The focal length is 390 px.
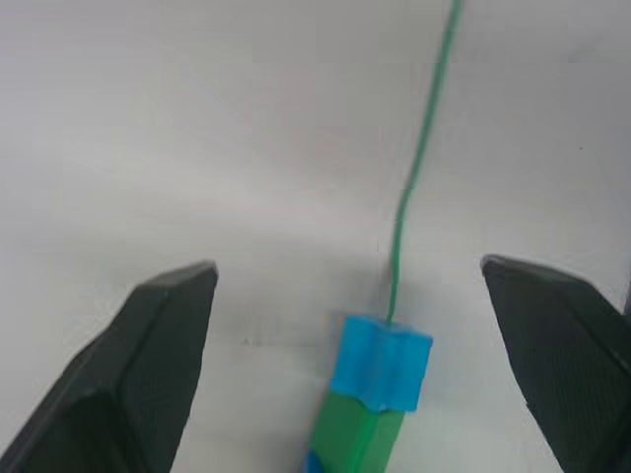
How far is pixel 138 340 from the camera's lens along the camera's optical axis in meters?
0.061

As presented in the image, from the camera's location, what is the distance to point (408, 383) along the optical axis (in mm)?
132

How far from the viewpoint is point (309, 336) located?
166 millimetres

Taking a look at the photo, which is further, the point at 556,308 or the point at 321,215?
the point at 321,215

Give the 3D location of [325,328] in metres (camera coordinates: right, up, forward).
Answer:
(0.004, -0.040, 0.165)

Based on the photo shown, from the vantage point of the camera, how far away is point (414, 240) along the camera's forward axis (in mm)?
164

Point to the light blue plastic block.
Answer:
(381, 361)

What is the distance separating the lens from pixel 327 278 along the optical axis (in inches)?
6.60

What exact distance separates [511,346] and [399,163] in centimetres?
9.9

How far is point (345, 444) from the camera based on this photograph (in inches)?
5.40

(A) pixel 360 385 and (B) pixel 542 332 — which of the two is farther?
(A) pixel 360 385

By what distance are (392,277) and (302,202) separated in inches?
2.00

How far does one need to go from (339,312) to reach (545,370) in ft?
0.321

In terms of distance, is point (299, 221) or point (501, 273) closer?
point (501, 273)

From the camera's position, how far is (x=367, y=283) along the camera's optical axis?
6.49 inches

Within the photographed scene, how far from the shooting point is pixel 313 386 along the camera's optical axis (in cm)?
16.3

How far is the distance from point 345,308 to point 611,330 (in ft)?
0.362

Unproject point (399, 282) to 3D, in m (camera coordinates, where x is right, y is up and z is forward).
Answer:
(0.034, -0.020, 0.162)
